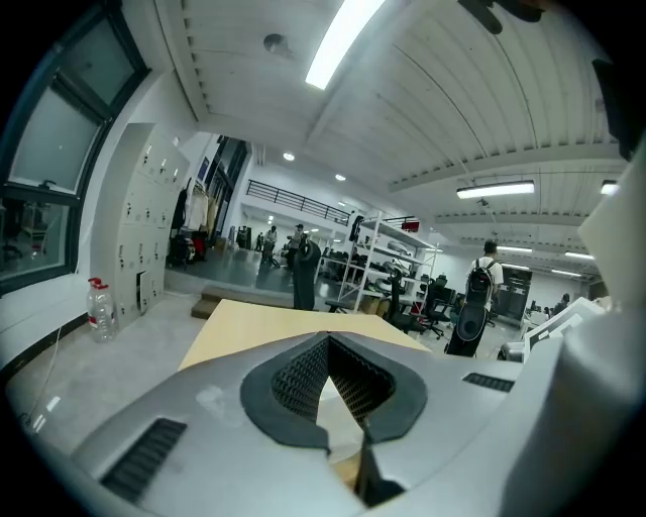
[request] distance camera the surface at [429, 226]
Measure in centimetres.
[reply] 351.3 centimetres
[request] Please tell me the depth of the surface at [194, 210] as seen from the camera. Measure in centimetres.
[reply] 213.4 centimetres
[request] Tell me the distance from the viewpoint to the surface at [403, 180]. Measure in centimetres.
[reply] 256.3 centimetres
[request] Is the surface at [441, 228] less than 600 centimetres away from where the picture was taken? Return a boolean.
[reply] True
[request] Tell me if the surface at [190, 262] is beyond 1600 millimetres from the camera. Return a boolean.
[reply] True
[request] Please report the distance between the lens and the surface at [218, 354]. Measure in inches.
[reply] 13.1 inches
